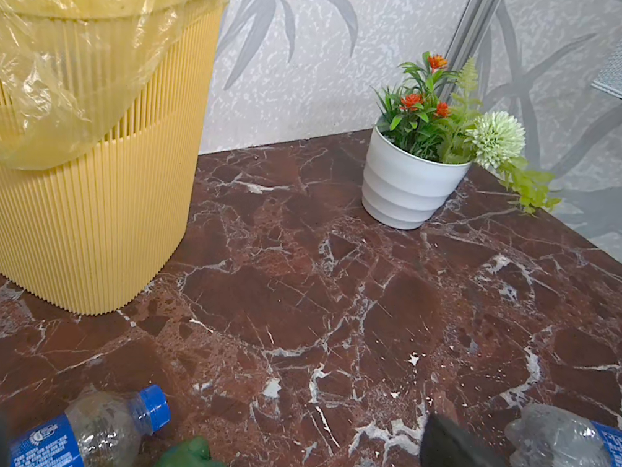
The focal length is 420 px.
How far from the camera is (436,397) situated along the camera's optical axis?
45.1 cm

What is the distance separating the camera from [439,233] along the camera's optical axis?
25.46 inches

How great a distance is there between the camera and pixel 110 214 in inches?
12.28

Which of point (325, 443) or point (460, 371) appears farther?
point (460, 371)

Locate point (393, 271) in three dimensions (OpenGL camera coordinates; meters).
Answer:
(0.095, -0.043, -0.563)

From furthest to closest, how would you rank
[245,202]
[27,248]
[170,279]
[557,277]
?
[557,277] > [245,202] > [170,279] > [27,248]

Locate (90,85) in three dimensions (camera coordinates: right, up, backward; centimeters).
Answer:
(-13.1, 8.3, -22.3)

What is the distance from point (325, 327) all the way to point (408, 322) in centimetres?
9.8

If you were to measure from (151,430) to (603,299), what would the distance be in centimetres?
57.8

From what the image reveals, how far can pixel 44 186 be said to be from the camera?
27.4 centimetres

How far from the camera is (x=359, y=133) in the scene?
814mm

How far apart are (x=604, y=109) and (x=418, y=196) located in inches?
14.01

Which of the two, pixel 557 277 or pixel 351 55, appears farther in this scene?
pixel 351 55

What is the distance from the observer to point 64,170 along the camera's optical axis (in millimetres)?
266

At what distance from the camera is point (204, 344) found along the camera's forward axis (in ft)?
1.340

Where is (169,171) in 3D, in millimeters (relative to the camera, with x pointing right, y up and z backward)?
(-131, 53, -365)

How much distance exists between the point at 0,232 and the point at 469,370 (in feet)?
1.587

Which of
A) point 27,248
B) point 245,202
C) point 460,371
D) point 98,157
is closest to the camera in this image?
point 98,157

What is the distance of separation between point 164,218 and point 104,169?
4.88 inches

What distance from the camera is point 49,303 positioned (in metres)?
0.384

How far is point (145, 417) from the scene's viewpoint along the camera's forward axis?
0.304 m

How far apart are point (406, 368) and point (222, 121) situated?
0.427 metres

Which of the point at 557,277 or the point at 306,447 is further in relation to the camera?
the point at 557,277
